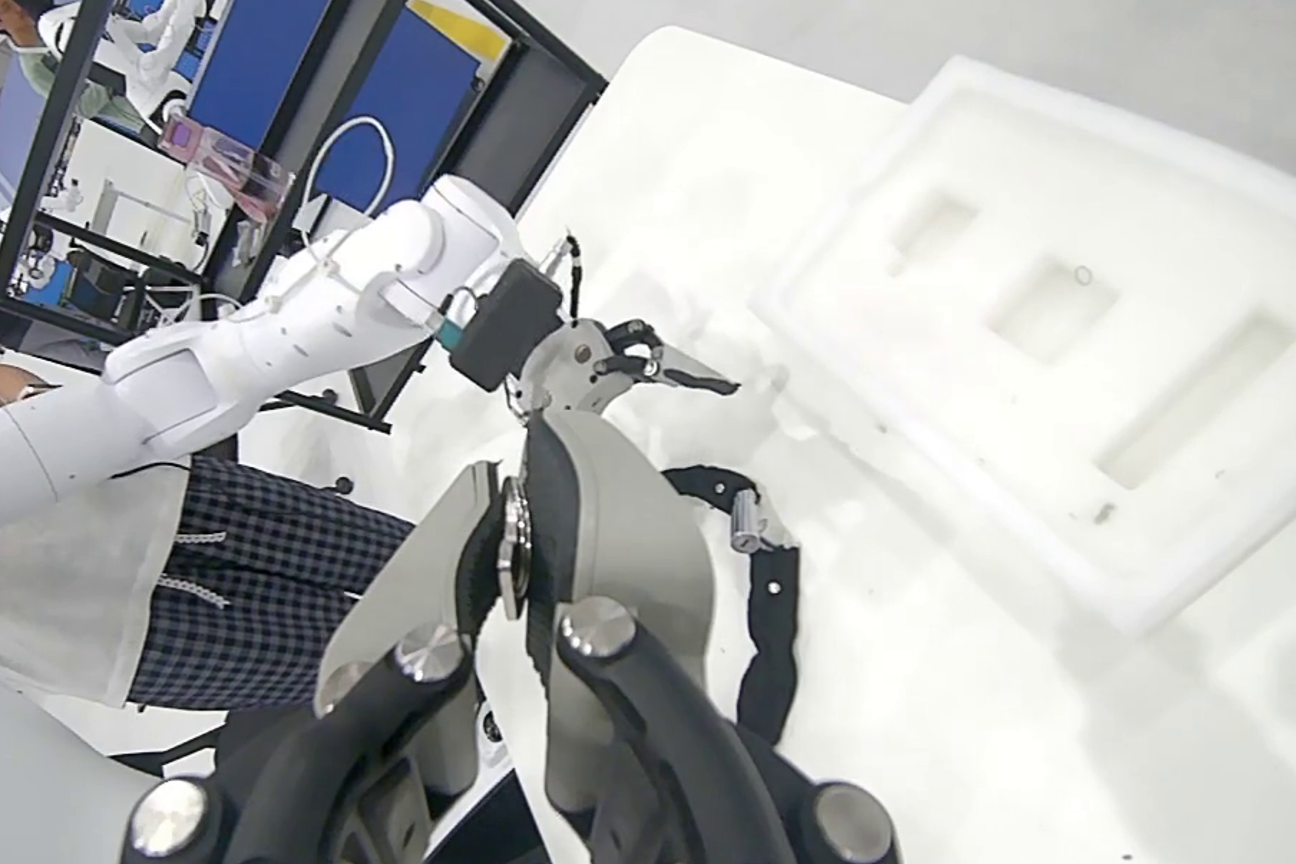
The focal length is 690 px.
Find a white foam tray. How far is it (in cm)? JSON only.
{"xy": [1144, 340], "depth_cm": 32.6}
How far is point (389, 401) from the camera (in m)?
1.35
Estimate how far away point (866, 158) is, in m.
0.46
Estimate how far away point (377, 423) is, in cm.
136.8
